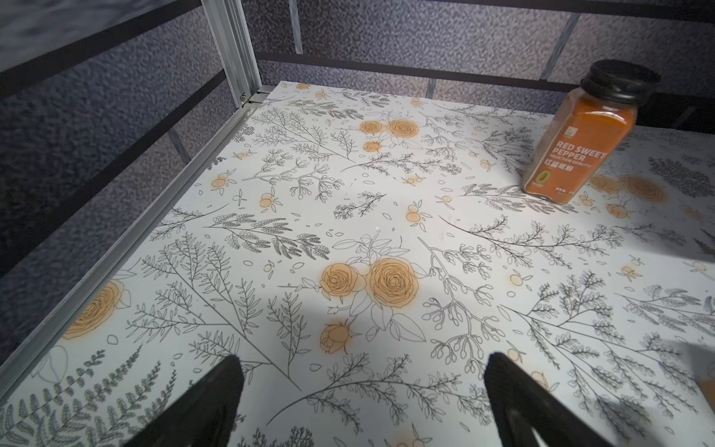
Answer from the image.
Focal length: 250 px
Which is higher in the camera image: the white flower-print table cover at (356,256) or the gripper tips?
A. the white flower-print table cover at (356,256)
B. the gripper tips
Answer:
A. the white flower-print table cover at (356,256)
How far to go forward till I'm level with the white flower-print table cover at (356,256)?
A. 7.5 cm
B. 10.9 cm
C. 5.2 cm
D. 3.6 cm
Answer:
B. 10.9 cm
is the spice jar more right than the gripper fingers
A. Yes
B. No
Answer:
A. Yes
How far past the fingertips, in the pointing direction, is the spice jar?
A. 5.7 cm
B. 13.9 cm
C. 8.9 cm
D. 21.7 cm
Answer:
B. 13.9 cm
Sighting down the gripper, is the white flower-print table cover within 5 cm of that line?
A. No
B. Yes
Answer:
B. Yes
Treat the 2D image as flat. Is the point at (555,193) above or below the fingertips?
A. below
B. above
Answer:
B. above
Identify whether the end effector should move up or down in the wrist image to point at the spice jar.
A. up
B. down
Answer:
A. up
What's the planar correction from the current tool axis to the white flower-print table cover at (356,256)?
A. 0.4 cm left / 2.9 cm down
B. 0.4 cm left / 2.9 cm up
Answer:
A. 0.4 cm left / 2.9 cm down
